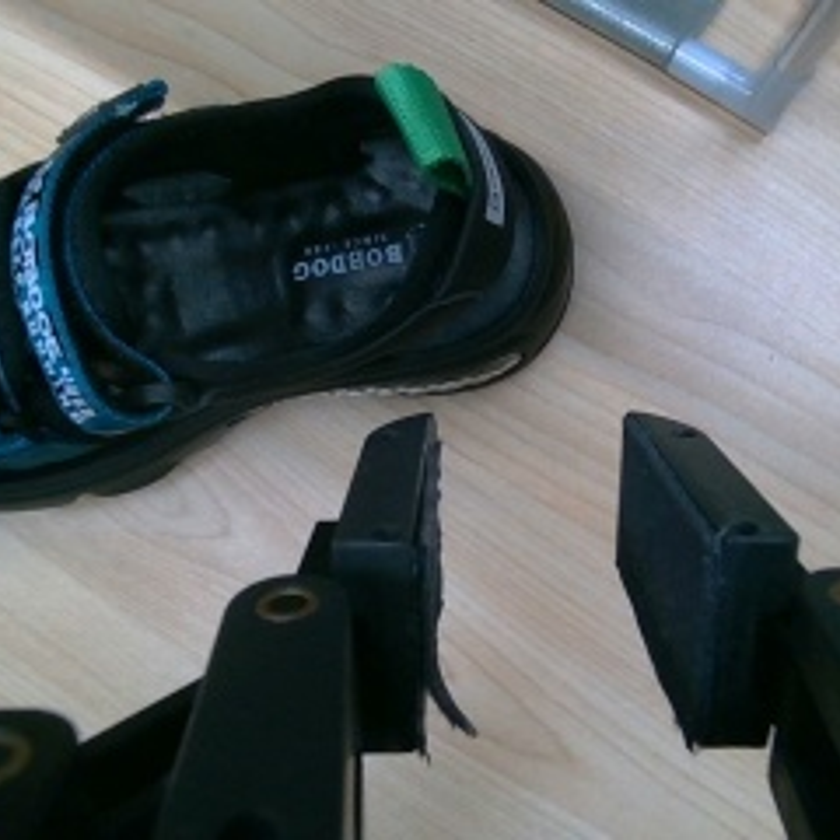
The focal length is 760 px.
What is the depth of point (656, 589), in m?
0.09
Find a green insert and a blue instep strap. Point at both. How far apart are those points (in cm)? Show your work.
Green insert: pixel (404, 85), depth ≈ 12.1 cm
Blue instep strap: pixel (54, 306), depth ≈ 13.2 cm
Difference across the image ≈ 7.0 cm
Depth difference = 13.2 - 12.1 = 1.1 cm
Straight-line distance = sqrt(difference across the image^2 + depth difference^2) = sqrt(7.0^2 + 1.1^2) = 7.1 cm
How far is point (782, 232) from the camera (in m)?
0.22
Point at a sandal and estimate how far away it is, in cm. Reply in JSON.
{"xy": [250, 253], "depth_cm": 19.6}
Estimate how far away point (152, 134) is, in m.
0.15
